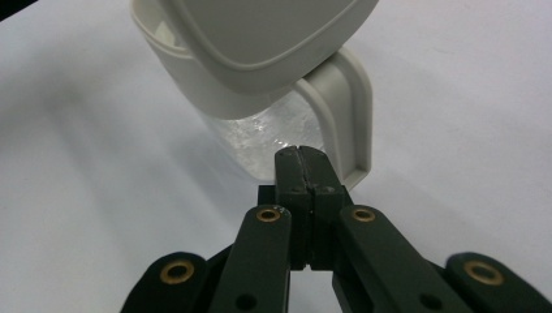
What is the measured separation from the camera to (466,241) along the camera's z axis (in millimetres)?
138

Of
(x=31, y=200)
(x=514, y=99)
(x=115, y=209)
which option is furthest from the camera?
(x=31, y=200)

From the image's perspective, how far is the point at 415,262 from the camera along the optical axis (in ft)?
0.183

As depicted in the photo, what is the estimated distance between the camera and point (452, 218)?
145 mm

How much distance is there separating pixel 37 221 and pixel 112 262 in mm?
82

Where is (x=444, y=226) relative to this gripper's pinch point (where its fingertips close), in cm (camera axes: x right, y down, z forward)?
(7.7, 2.9, 3.1)

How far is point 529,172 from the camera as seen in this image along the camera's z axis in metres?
0.148

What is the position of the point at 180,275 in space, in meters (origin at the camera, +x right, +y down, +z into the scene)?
(-0.019, 0.024, 0.057)

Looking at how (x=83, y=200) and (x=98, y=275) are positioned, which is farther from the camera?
(x=83, y=200)

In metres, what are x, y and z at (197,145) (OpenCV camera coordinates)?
(-0.057, -0.008, 0.208)

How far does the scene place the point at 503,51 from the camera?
0.190 m

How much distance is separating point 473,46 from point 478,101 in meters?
0.050

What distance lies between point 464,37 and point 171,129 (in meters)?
0.229

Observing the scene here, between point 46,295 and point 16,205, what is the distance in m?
0.089

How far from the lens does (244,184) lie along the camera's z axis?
0.599 ft

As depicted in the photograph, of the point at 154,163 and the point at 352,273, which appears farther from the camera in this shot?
the point at 154,163

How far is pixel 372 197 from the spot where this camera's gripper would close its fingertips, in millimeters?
68

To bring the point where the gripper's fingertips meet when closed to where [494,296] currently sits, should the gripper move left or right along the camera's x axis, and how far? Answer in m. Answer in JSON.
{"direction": "right", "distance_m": 0.030}

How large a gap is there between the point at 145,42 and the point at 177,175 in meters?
0.175

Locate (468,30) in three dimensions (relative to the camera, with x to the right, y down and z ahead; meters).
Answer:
(0.141, -0.092, 0.206)

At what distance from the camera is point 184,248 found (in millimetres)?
170

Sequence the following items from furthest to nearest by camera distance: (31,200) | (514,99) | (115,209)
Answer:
(31,200), (115,209), (514,99)

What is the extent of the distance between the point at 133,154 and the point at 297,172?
0.566 ft

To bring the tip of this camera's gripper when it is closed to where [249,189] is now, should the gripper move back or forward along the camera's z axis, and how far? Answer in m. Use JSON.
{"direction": "forward", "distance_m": 0.067}

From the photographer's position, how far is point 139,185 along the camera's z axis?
7.91 inches

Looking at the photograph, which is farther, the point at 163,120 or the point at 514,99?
the point at 163,120

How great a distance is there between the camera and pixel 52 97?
0.921ft
